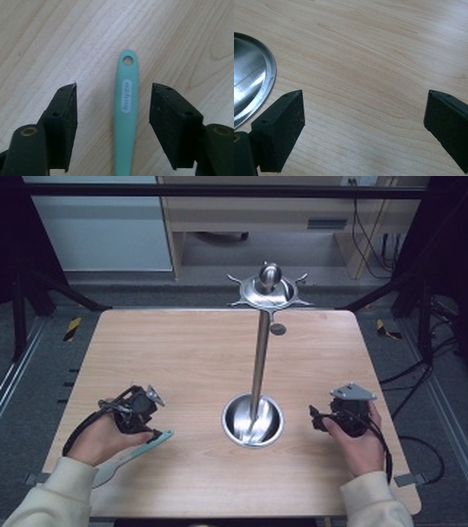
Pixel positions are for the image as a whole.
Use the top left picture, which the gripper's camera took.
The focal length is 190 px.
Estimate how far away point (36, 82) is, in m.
0.154
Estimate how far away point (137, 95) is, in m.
0.142
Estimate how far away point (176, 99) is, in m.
0.083
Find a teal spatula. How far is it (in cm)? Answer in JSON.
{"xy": [125, 127], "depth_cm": 14.0}
